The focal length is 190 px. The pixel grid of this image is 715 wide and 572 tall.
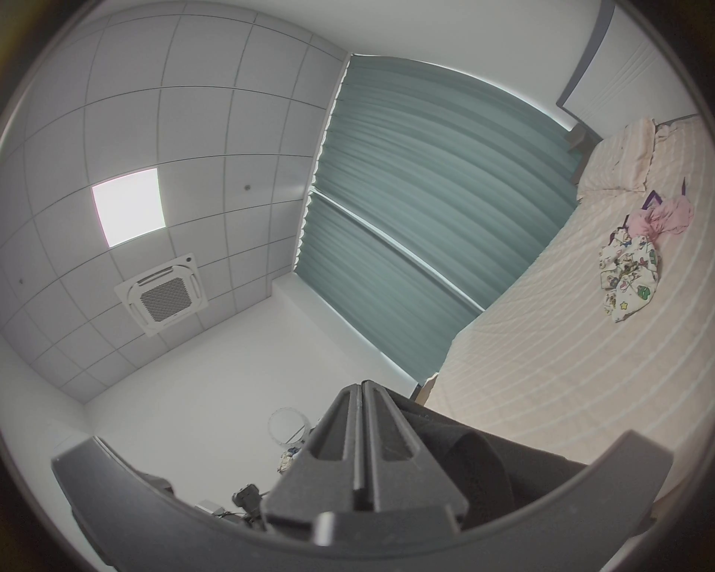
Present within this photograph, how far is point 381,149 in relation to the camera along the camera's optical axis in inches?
67.69

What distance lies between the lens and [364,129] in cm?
171.8

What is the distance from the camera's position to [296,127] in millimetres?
1699

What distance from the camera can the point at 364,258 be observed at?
243.0 cm

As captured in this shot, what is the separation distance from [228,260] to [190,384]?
1784 mm

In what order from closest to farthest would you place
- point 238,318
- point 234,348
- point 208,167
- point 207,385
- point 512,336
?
1. point 512,336
2. point 208,167
3. point 207,385
4. point 234,348
5. point 238,318

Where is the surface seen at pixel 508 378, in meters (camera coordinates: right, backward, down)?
(0.634, -0.627, 0.382)

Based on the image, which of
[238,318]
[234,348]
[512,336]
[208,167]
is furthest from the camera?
[238,318]

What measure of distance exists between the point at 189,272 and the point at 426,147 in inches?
110.25

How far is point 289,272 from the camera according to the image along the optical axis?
3.424 m

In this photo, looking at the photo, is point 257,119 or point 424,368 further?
point 424,368

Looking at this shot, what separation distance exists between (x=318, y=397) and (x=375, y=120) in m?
3.416

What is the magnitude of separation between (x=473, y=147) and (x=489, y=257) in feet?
3.205

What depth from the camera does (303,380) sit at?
2.527 metres

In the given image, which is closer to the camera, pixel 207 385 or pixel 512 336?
pixel 512 336

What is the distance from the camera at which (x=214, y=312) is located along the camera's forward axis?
2.483 metres

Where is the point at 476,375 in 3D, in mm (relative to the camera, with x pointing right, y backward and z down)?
(645, -877, 481)

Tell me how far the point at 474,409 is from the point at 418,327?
1671 mm

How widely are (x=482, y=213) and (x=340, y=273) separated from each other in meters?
1.940

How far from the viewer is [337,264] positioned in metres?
2.747

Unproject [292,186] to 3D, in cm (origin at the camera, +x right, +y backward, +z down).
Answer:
(-83.0, -225.4, -129.3)

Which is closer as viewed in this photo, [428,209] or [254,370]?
[428,209]

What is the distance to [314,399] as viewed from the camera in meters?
2.394
